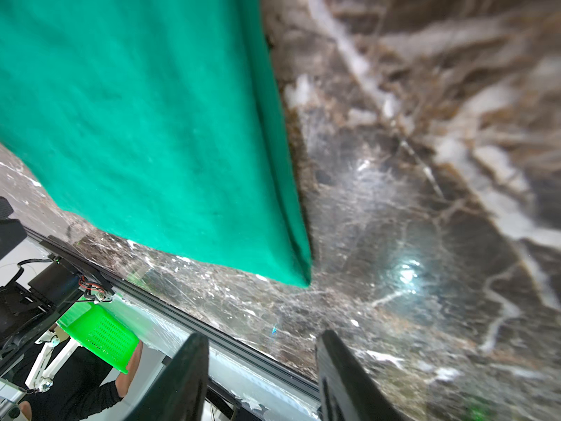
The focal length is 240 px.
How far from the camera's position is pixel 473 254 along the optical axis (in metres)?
0.08

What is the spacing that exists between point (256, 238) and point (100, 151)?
8.1cm

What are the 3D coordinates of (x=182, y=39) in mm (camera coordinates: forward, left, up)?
(61, 26, 43)

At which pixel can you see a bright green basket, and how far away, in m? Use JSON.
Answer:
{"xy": [97, 332], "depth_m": 0.703}

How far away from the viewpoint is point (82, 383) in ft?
4.48

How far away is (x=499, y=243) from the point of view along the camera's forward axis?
72mm

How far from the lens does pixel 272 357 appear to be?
24.2 centimetres

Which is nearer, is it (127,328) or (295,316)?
(295,316)

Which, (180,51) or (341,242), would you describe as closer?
(180,51)

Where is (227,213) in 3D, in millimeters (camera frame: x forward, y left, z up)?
(101, 23, -1)

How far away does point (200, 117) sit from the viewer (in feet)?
0.24

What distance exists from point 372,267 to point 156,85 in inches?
3.90

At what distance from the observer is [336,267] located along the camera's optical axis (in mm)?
109

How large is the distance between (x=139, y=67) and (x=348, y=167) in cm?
7.0

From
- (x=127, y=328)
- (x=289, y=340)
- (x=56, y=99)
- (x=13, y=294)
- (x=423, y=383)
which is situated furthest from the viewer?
(x=127, y=328)

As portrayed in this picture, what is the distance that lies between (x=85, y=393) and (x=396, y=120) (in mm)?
2070

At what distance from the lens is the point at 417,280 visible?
0.307ft

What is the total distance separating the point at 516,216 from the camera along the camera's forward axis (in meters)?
0.07
